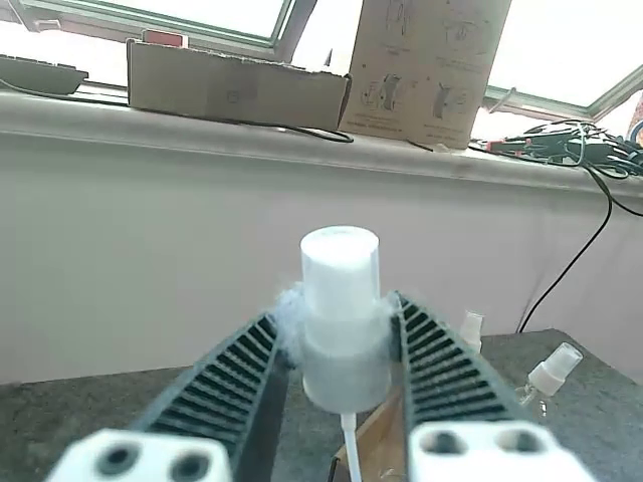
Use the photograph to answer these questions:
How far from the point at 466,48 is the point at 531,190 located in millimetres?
217

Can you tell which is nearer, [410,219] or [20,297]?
[20,297]

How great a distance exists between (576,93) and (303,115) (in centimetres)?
68.9

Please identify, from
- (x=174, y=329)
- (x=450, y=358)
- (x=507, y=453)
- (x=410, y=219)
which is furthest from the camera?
(x=410, y=219)

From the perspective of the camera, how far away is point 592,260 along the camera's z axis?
0.722 m

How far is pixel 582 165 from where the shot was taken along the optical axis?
2.100 feet

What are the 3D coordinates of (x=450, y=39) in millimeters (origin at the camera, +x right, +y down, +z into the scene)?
(143, -219, 502)

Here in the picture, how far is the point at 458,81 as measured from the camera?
526 mm

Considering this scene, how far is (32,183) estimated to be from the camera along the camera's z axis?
1.239 feet

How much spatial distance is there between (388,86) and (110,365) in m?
0.408

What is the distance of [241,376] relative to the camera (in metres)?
0.101

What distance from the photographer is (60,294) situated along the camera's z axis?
0.413 m

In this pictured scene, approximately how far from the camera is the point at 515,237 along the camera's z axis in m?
0.634

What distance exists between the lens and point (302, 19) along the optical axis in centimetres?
56.4

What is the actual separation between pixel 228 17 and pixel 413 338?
0.576m

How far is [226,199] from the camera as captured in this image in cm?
44.7

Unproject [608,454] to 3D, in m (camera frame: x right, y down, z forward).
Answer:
(0.313, 0.235, 0.492)

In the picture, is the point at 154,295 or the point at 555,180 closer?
the point at 154,295

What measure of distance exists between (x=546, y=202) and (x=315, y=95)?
1.303ft

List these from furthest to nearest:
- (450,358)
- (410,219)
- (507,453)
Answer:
(410,219)
(450,358)
(507,453)

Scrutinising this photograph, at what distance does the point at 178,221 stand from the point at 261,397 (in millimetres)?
365

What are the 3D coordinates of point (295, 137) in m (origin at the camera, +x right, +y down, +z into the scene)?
(-0.023, -0.096, 0.429)
